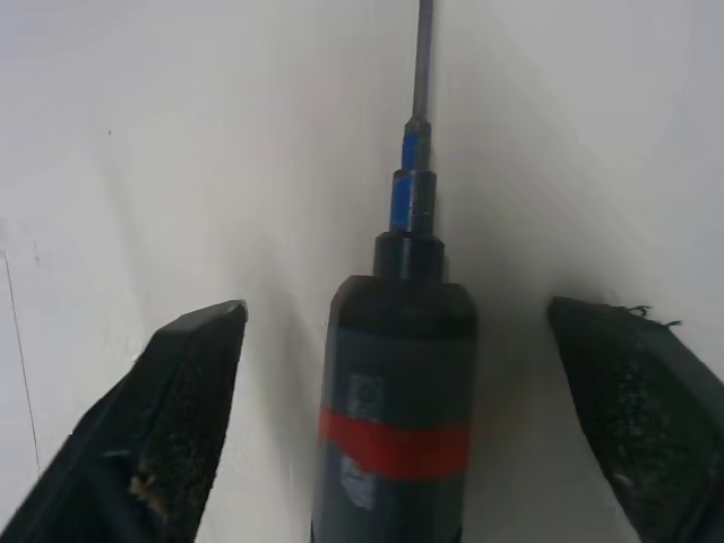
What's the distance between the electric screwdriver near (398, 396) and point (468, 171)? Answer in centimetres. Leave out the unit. 5.6
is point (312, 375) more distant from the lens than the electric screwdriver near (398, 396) yes
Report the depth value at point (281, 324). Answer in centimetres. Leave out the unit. 12.1
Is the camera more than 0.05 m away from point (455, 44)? yes
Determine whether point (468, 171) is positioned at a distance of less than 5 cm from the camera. no
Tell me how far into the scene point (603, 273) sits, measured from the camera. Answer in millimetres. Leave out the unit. 94
